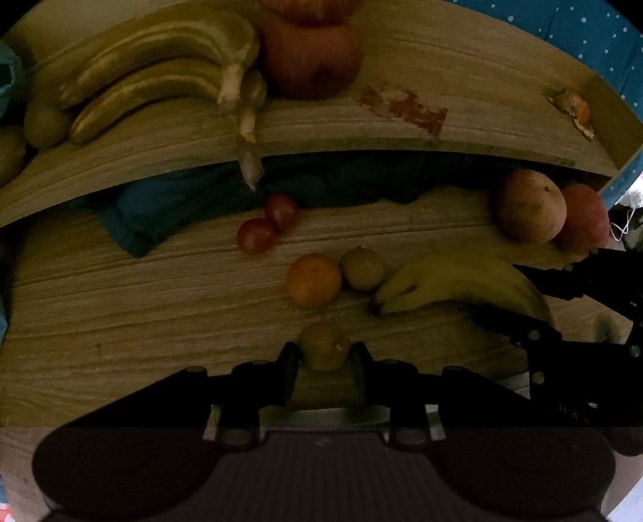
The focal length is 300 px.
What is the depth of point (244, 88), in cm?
13.5
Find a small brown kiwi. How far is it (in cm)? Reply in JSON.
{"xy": [323, 345], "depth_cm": 14.5}
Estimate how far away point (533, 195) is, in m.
0.176
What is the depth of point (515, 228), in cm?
19.7
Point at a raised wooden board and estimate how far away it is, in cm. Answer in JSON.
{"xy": [461, 80], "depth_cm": 19.8}
